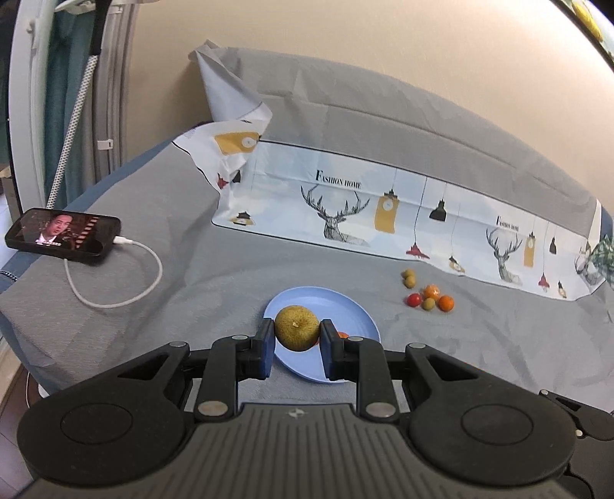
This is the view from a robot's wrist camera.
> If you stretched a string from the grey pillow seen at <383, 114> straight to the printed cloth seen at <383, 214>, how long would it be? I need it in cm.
~27.8 cm
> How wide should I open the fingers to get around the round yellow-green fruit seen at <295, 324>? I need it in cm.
~2.1 cm
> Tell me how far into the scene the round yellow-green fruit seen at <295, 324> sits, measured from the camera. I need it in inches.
~5.2 in
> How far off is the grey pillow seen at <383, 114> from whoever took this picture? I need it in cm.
~66.3 cm
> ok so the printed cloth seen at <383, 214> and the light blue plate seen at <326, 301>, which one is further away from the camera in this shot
The printed cloth
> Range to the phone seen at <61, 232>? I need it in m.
~0.246 m
